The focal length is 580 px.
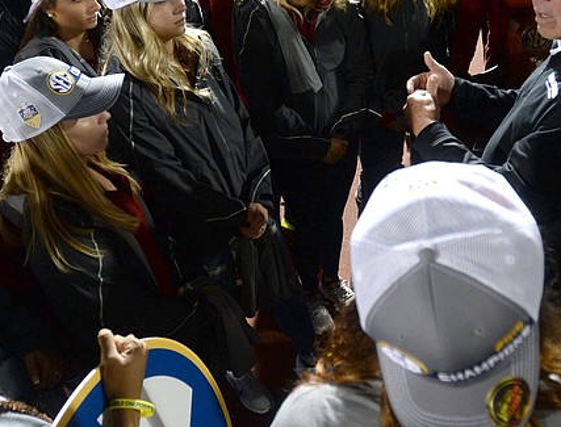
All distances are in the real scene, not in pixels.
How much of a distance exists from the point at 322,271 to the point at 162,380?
1.88m

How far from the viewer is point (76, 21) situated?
304cm

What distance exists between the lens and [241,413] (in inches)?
118

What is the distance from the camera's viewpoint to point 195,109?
95.4 inches

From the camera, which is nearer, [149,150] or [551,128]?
[551,128]

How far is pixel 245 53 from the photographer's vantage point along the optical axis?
9.08 ft

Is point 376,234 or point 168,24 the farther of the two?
point 168,24

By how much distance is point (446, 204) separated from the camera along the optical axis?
880mm

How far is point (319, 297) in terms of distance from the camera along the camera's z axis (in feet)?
11.4

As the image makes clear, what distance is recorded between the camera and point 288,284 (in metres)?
2.75

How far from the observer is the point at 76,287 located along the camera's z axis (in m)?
1.97

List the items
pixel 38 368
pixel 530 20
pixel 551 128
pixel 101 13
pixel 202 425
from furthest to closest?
pixel 101 13, pixel 530 20, pixel 38 368, pixel 202 425, pixel 551 128

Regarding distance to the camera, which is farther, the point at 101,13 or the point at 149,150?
the point at 101,13

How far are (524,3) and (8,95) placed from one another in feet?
7.65

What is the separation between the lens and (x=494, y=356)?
2.87 ft

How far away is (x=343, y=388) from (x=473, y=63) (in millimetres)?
4906

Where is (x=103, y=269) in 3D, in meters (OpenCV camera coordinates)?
(-0.54, 0.17, 1.99)

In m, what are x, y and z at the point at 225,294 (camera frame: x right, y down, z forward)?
(-0.20, 0.30, 2.35)

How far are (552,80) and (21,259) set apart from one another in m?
2.08

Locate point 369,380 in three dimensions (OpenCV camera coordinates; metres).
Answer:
(0.17, 0.31, 1.13)

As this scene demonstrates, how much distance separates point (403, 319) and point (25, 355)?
66.9 inches

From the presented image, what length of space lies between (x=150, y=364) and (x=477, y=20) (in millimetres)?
2387

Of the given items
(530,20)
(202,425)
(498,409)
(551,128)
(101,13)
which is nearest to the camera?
(498,409)
